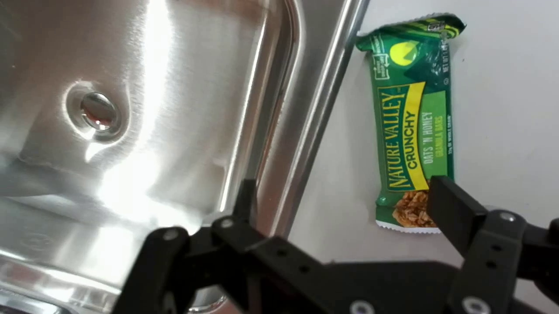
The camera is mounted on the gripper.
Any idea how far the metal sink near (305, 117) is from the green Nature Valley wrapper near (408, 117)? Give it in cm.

6.4 cm

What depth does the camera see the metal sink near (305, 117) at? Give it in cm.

21.2 cm

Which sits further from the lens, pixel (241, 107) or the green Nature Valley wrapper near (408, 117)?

Pixel (241, 107)

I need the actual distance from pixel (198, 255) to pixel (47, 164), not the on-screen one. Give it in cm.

38.6 cm

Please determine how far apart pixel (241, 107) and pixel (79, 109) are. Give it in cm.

19.0 cm

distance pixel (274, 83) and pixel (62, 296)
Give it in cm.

30.2 cm

